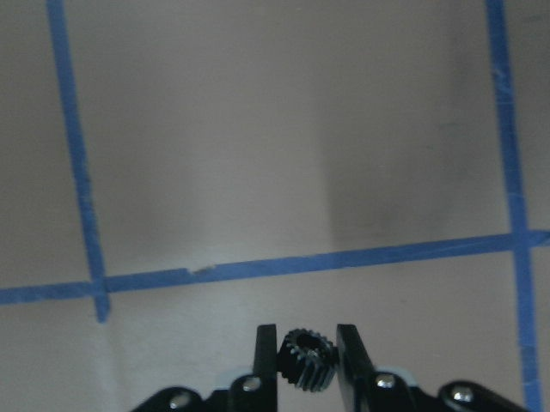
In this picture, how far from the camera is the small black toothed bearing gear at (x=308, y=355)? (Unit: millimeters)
The camera is 145 millimeters from the small black toothed bearing gear at (x=308, y=355).
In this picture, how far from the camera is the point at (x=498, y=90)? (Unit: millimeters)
The camera is 220 millimeters from the point at (x=498, y=90).
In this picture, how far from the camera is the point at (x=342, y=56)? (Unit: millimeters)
The camera is 222 millimeters from the point at (x=342, y=56).
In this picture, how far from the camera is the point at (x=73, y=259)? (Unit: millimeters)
The camera is 240 millimeters from the point at (x=73, y=259).
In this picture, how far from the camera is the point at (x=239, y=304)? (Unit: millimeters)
The camera is 237 millimeters from the point at (x=239, y=304).
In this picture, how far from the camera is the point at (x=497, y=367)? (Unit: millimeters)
The camera is 233 millimeters from the point at (x=497, y=367).
